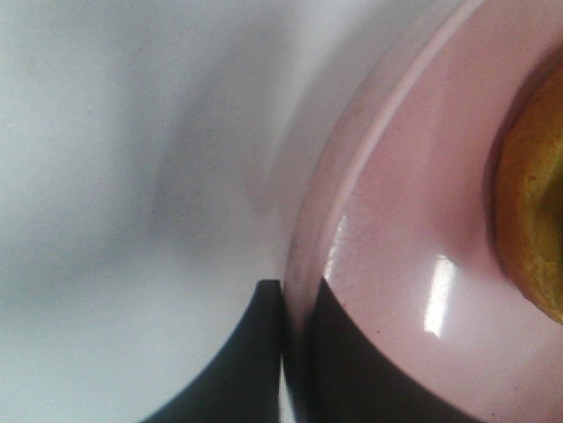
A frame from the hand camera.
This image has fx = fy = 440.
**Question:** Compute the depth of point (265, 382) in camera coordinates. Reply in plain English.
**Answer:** Somewhere near 72 mm.

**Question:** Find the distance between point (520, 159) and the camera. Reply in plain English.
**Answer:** It's roughly 133 mm from the lens.

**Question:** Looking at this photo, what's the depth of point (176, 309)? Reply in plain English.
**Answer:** Somewhere near 150 mm.

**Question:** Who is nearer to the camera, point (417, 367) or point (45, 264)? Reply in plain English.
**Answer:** Should be point (45, 264).

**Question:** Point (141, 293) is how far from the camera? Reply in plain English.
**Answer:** It's 142 mm away.

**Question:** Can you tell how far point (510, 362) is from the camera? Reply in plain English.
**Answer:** Roughly 161 mm.

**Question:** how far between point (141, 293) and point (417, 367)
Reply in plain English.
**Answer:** Roughly 94 mm.

